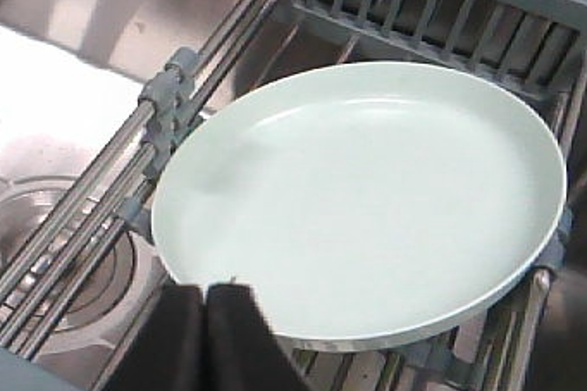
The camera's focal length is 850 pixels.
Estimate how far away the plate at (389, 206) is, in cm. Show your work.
Physical span ≈ 17.5 cm
Endpoints: (154, 206), (562, 206)
Apparent span = 562 - 154 = 408 px
Depth = focal length · physical span / apparent span = 850 · 17.5 / 408 = 36.5 cm
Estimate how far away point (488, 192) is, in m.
0.382
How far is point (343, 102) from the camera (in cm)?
45.0
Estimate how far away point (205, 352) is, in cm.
9.7
